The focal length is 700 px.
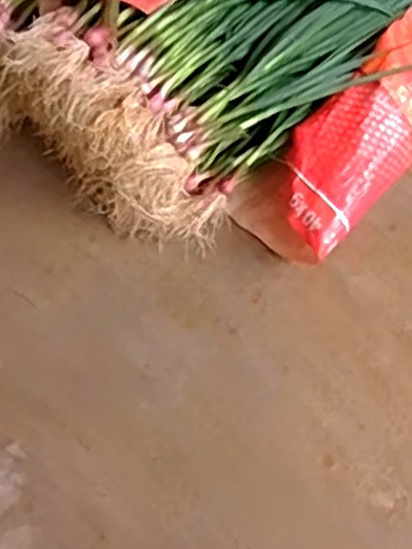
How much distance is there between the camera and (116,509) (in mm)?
755

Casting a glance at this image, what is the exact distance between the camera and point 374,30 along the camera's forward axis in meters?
0.851

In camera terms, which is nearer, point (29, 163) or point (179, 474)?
point (179, 474)

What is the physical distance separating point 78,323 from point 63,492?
18.9 cm

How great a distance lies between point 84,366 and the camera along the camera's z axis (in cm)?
81.8

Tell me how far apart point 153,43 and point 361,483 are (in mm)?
533

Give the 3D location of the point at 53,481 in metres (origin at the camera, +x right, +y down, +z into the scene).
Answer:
(-0.159, 0.217, 0.768)

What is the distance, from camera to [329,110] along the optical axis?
0.826 meters

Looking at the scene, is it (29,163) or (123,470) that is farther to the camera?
(29,163)

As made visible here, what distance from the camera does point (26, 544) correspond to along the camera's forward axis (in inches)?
29.21

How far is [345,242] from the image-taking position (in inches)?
33.84

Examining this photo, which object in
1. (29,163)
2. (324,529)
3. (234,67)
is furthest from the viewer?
(29,163)

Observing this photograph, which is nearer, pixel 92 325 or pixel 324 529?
pixel 324 529

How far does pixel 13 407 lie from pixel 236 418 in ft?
0.813

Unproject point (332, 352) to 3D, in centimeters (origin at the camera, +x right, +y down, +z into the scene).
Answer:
(14.6, 8.9, 80.3)

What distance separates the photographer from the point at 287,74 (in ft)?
2.690

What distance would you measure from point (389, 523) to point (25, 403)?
41.2 centimetres

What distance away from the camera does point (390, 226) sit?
870 mm

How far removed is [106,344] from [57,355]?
0.057 meters

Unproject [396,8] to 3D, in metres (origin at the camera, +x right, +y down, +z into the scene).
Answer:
(0.248, -0.345, 0.882)

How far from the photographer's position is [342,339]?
80.9cm

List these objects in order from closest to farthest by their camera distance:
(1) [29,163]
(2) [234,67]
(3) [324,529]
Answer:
(3) [324,529] → (2) [234,67] → (1) [29,163]

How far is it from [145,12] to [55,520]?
557 mm
